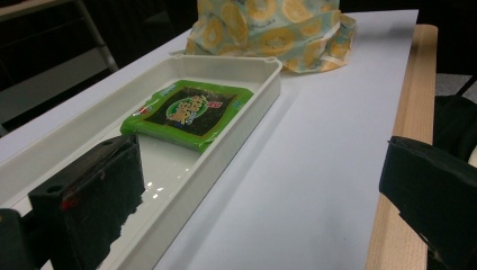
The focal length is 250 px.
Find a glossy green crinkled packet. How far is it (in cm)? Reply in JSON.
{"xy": [185, 116], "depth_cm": 27.8}
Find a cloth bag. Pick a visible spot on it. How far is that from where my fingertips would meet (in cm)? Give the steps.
Where the fingertips would meet: pixel (259, 151), depth ~ 11.4 cm
Cloth bag: pixel (298, 30), depth ~ 32.9 cm
Forward = object depth - fingertip depth = 32.9 - 11.4 = 21.5 cm
Right of the fingertips ~ 7.2 cm
Down from the fingertips ~ -14.8 cm
Straight-line distance = sqrt(forward**2 + right**2 + down**2) = sqrt(21.5**2 + 7.2**2 + (-14.8)**2) = 27.1 cm
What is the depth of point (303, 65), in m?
0.35
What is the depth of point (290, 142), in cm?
24.9
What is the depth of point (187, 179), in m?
0.18
